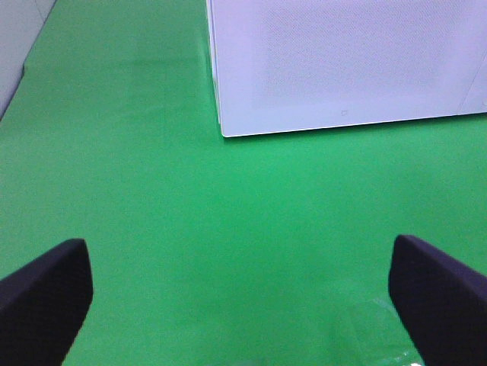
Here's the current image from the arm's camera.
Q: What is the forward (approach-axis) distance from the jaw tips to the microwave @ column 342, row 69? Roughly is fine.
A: About 16 in along the axis.
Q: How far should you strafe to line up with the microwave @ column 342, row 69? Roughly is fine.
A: It's 5 in to the right.
